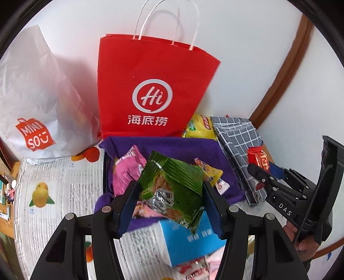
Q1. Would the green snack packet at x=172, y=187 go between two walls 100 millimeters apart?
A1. yes

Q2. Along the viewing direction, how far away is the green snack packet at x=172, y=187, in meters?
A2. It's 0.095 meters away.

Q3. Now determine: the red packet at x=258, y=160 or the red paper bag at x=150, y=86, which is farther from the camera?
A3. My answer is the red paper bag.

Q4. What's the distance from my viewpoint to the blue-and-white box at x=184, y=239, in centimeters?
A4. Approximately 18.4 centimeters.

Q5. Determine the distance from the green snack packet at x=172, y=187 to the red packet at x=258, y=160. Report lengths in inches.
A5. They're about 6.3 inches apart.

